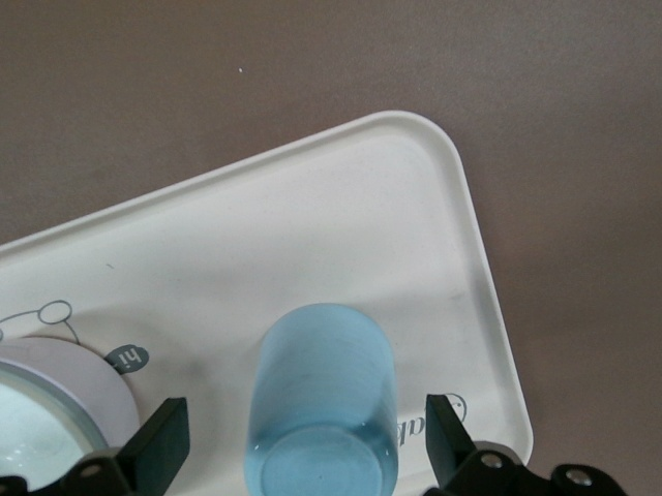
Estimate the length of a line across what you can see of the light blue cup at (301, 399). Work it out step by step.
Real size ≈ 5.9 cm
Endpoints: (251, 399), (395, 399)
Apparent size = 395 − 251 = 144 px
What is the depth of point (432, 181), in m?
0.201
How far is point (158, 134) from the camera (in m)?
0.196
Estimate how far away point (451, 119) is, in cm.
19.7
